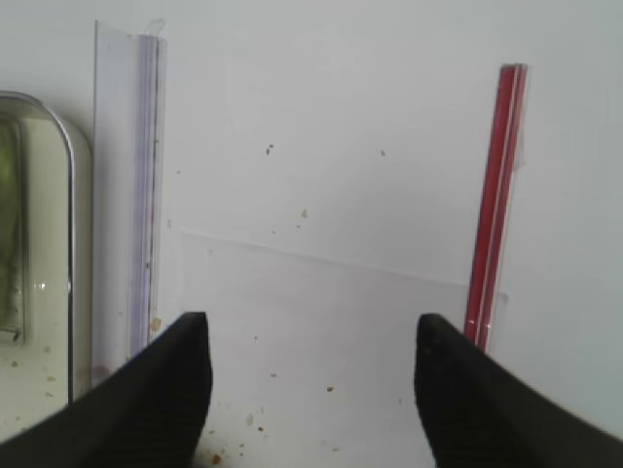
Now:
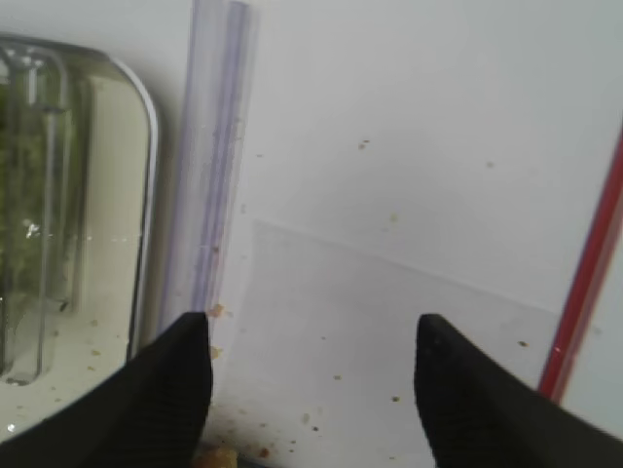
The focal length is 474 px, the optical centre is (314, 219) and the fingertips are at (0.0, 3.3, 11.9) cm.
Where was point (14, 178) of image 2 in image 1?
out of view
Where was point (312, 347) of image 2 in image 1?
[250, 349]
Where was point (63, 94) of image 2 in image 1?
out of view
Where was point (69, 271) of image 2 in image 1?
[19, 303]
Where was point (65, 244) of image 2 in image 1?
[11, 277]
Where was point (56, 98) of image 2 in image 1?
out of view
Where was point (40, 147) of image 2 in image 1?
out of view
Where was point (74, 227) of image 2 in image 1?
[19, 260]
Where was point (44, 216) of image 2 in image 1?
out of view
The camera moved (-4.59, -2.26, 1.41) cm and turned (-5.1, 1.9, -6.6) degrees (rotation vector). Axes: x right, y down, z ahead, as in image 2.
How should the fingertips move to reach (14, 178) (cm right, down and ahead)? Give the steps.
In image 1: out of view, so can't triangulate
Depth ≈ 18.5 cm
Right of the camera = (x − centre x) × depth / focal length = (14 − 314) × 18.5 / 474 = -11.7 cm
Down from the camera = (y − centre y) × depth / focal length = (178 − 219) × 18.5 / 474 = -1.6 cm
From the fingertips = (right, down, depth) − fingertips = (-11.7, -1.6, 18.5) − (0.0, 3.3, 11.9) = (-11.7, -4.9, 6.6) cm
Would the fingertips close on that exact spot? no
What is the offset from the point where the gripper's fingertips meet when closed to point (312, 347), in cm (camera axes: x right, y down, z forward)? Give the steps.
In image 1: (250, 349)
Lens distortion: small
Without the rotation = (250, 349) rotated by (5.1, -1.9, 6.6) degrees = (223, 296)
Parallax in x = 223 − 312 = -89 px
Pixels from centre = 223 − 314 = -91 px
Depth = (focal length × move right − pixels from centre × move ahead) / parallax = (474 × (-4.59) − (-91) × 1.41) / (-89) = (-2175.66 − (-128.31)) / (-89) = -2047.35 / (-89) = 23.0 cm
Right of the camera = (x − centre x) × depth / focal length = (312 − 314) × 23.0 / 474 = -0.1 cm
Down from the camera = (y − centre y) × depth / focal length = (347 − 219) × 23.0 / 474 = 6.2 cm
From the fingertips = (right, down, depth) − fingertips = (-0.1, 6.2, 23.0) − (0.0, 3.3, 11.9) = (-0.1, 2.9, 11.1) cm
Would the fingertips close on that exact spot? no
